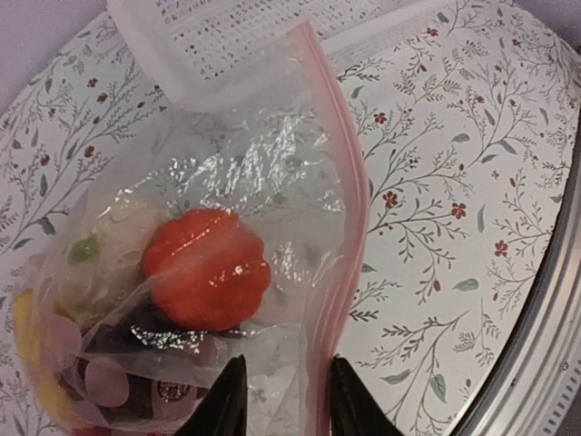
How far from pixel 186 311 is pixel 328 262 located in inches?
4.89

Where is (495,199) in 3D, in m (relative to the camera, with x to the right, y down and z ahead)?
(0.218, -0.016, 0.276)

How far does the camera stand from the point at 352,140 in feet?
0.953

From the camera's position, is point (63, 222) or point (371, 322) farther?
point (63, 222)

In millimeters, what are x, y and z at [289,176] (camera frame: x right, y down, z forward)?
(1, -34, 280)

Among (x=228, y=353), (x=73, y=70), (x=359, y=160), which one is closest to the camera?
(x=228, y=353)

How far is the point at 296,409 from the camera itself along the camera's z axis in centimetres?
22.8

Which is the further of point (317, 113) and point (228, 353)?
point (317, 113)

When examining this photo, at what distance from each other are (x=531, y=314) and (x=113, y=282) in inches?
16.26

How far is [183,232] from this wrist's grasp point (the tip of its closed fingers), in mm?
144

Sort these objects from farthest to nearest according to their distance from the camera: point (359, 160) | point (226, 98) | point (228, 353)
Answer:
point (359, 160) → point (228, 353) → point (226, 98)

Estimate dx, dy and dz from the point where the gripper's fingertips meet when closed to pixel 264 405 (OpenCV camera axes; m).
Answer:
(-0.020, 0.111, 0.136)

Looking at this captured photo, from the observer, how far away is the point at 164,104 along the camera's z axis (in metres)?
0.310

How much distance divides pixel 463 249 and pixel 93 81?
0.477 m

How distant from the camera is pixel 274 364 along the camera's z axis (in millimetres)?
239

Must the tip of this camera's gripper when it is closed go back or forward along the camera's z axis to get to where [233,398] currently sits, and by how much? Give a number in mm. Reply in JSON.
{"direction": "back", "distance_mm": 18}

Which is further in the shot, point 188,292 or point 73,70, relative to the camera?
point 73,70

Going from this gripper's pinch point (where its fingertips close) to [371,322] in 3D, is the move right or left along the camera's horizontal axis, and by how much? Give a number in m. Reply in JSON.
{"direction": "right", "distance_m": 0.072}

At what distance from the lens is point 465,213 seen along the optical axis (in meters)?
0.273

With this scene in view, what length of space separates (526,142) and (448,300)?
0.737 ft

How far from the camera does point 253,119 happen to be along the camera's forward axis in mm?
297

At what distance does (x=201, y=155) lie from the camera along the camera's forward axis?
0.291 meters

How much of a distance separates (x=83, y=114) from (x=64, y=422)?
0.337 meters

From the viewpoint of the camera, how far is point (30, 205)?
28.4 cm

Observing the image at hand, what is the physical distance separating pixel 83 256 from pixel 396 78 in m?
0.373

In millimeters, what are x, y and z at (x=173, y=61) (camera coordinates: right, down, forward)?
(-137, -183, 324)

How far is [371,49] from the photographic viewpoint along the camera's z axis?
0.325 meters
